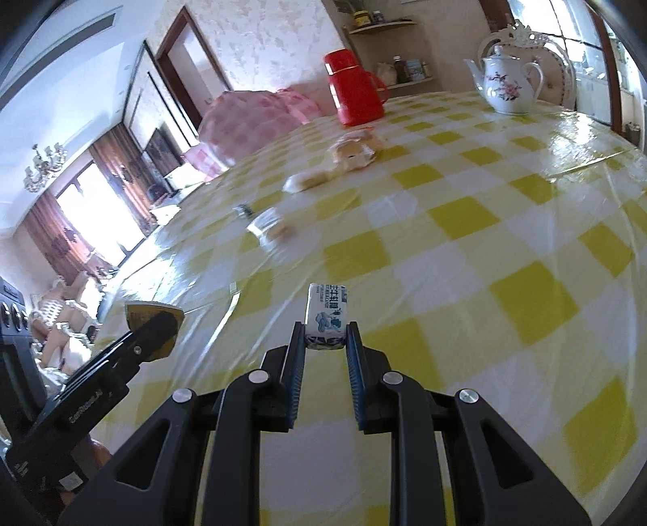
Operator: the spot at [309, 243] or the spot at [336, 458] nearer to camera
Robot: spot at [336, 458]
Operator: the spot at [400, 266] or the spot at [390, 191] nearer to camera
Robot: spot at [400, 266]
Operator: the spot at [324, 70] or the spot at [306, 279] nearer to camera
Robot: spot at [306, 279]
